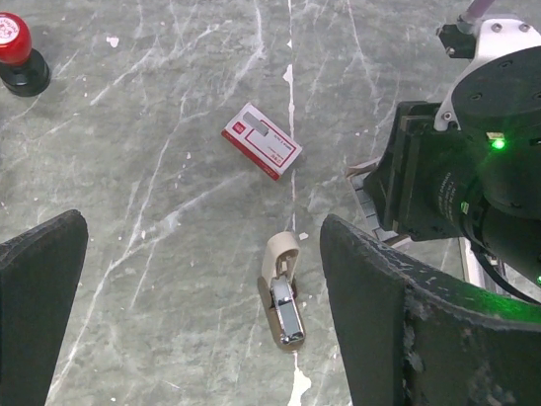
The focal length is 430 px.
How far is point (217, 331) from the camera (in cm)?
35.9
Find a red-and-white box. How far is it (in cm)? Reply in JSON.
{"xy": [253, 133], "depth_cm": 39.6}
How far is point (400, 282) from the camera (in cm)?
8.6
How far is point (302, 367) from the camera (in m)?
0.362
